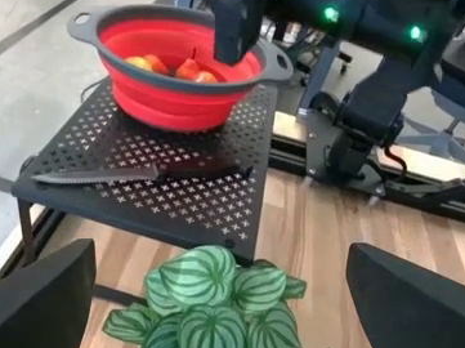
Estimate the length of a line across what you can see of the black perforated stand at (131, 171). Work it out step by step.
Physical size: about 23.8 cm
Endpoints: (22, 172), (265, 171)
Size in the image = sqrt((265 - 22)^2 + (172 - 171)^2) = 243 px
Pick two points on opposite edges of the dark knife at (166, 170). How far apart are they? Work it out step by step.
Physical size: about 20.5 cm
Endpoints: (34, 176), (250, 167)
Size in the image = sqrt((250 - 34)^2 + (176 - 167)^2) = 216 px
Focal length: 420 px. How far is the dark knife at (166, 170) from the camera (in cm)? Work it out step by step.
Depth = focal length * physical size / size in the image = 420 * 20.5 / 216 = 39.9 cm
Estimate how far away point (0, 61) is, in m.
2.456
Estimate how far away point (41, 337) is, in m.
0.076
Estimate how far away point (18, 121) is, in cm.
203.7
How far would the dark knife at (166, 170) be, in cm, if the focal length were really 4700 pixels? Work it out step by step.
Depth = focal length * physical size / size in the image = 4700 * 20.5 / 216 = 446.1 cm
